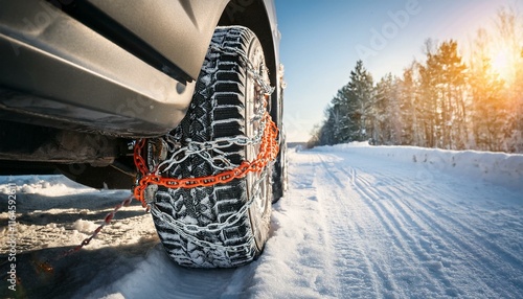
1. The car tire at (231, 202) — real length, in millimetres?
about 690 millimetres
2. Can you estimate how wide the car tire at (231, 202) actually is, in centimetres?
about 28.0 centimetres
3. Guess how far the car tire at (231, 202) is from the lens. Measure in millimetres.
about 910 millimetres
